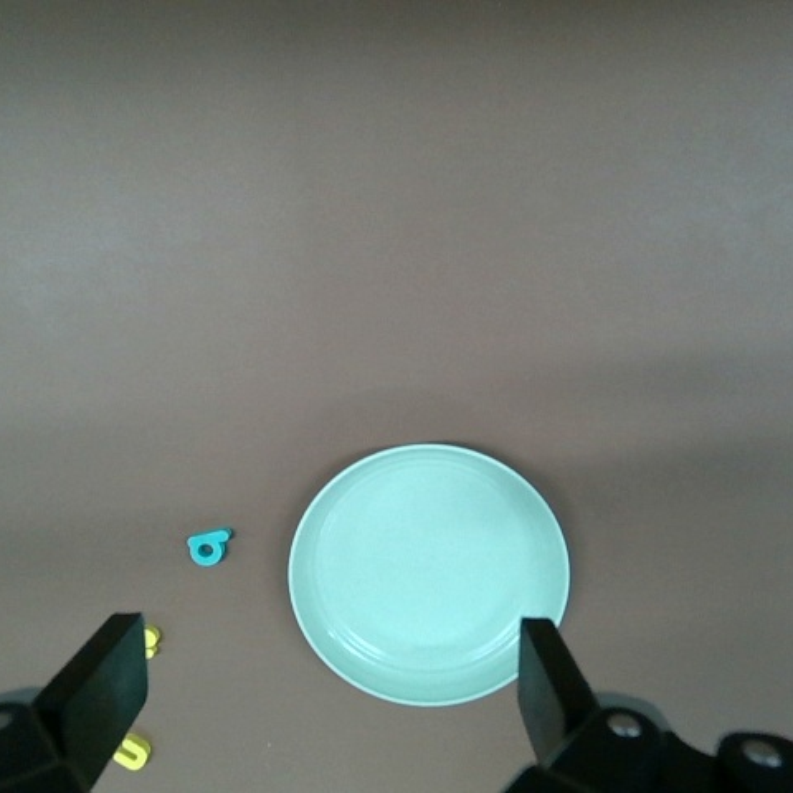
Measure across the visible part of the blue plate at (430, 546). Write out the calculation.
Actual span ~ 19.5 cm
Edges: (344, 677), (508, 470)
Span in pixels = sqrt((508 - 344)**2 + (677 - 470)**2) = 264 px
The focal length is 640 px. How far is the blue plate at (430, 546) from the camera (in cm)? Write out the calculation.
Depth = focal length * actual span / span in pixels = 640 * 19.5 / 264 = 47.3 cm
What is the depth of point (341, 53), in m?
0.419
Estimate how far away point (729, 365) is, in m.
0.442
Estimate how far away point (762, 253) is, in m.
0.429
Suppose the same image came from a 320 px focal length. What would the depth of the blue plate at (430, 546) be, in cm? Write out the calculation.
Depth = focal length * actual span / span in pixels = 320 * 19.5 / 264 = 23.6 cm
